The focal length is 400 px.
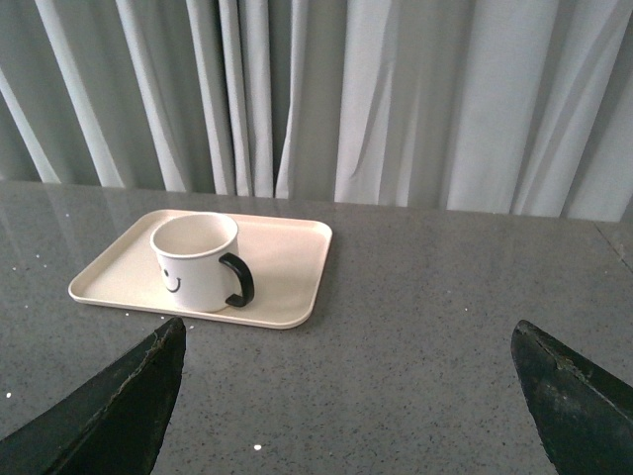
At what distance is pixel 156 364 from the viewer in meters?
0.082

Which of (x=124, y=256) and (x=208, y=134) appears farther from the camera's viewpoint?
(x=208, y=134)

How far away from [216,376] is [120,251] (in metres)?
0.282

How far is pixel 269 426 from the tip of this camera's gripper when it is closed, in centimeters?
27.6

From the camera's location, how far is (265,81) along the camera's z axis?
59.5 cm

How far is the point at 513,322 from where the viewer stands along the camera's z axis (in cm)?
43.9

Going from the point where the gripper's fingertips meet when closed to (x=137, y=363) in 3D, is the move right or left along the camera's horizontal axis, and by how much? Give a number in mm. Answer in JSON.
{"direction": "left", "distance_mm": 44}

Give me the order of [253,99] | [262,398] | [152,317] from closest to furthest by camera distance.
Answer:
[262,398] → [152,317] → [253,99]

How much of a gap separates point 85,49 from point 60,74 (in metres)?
0.089

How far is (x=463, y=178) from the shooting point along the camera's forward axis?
62.9cm

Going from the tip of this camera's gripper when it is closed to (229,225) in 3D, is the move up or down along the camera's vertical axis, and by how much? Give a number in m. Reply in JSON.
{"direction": "up", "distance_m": 0.043}

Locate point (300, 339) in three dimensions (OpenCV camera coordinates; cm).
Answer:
(-1.8, 10.4, 42.0)

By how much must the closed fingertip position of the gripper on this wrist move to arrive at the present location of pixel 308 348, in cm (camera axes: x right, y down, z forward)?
(-1.7, 8.8, 30.8)

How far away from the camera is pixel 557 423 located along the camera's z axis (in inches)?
3.28

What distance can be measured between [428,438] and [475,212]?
1.436 ft

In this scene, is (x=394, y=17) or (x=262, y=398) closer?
(x=262, y=398)

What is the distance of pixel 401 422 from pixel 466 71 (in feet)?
1.532

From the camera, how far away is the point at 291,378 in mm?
378

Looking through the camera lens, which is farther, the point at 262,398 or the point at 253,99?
the point at 253,99

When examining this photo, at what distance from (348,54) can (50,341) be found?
51.1cm

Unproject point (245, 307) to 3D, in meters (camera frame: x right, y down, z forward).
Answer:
(-0.083, 0.076, 0.463)

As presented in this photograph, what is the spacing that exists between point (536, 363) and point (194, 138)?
0.709 metres

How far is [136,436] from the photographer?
77 mm

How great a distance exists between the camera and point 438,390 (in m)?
0.364

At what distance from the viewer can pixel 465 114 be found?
575mm

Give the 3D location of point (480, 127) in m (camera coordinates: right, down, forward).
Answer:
(0.239, -0.169, 0.573)

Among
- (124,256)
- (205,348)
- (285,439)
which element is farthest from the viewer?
(124,256)
